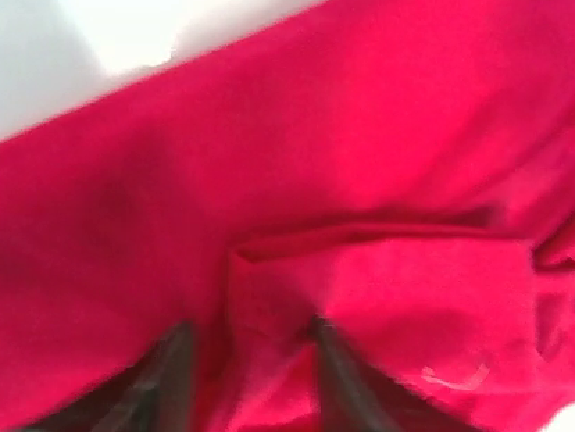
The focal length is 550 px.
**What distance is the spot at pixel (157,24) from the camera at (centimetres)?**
11.9 cm

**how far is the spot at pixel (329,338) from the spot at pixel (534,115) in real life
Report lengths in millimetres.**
101 mm

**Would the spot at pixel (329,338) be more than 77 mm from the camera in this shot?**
yes

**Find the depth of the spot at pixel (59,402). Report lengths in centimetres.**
13.2 cm

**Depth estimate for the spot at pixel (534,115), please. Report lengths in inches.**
6.8 in

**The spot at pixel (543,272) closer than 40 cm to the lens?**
yes

